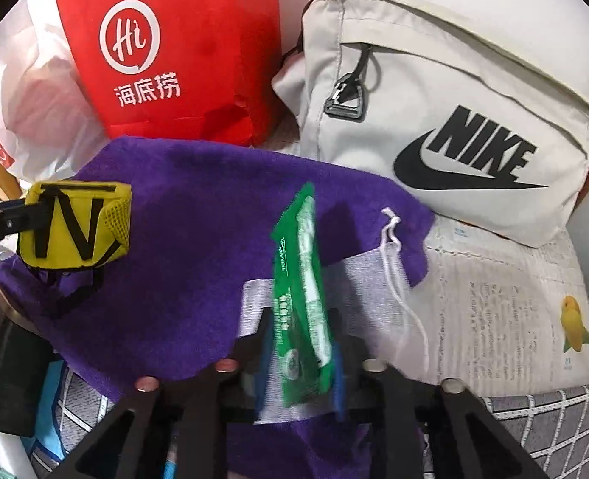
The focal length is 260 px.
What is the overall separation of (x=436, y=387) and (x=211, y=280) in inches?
6.04

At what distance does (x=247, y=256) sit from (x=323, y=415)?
11.9 cm

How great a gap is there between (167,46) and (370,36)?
0.169m

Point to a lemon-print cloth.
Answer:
[507, 308]

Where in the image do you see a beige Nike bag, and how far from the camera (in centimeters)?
[443, 109], 14.6 centimeters

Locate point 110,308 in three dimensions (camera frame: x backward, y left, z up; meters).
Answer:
(-0.163, 0.144, -0.052)

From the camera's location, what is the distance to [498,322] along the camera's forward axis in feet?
0.491

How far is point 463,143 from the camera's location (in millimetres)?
152

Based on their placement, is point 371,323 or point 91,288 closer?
point 371,323

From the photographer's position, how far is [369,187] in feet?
0.615

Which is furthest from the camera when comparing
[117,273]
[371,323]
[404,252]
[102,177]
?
[102,177]

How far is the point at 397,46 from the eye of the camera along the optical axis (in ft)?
0.454

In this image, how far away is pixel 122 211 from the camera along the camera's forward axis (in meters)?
0.172

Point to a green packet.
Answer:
(301,300)

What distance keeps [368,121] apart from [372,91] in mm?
23

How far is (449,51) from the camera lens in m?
0.128

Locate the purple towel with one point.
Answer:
[193, 232]

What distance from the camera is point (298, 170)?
0.205 m

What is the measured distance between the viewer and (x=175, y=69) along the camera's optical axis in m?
0.183

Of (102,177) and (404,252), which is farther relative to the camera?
(102,177)

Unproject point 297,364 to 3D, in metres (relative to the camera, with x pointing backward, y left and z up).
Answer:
(-0.102, -0.001, -0.053)

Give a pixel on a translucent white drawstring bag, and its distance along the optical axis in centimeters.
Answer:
(363, 274), 14.2 centimeters
